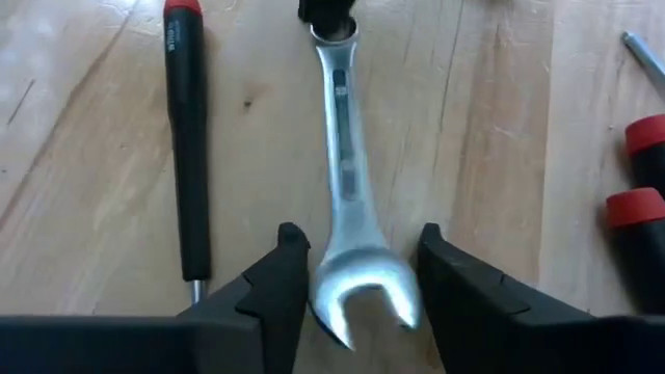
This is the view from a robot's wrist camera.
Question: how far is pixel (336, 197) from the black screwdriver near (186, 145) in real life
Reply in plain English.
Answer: 5.1 cm

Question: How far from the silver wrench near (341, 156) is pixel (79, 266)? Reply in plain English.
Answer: Roughly 8.5 cm.

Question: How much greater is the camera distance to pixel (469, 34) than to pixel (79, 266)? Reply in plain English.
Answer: About 2.2 cm further away.

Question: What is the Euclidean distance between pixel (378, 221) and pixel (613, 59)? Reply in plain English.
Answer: I'd say 10.1 cm.

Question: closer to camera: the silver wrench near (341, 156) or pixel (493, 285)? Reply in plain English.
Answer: Pretty sure it's pixel (493, 285).

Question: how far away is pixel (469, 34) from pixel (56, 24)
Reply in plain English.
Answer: ~14.8 cm

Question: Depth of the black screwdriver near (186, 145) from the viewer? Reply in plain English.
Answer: 10.9 cm from the camera.

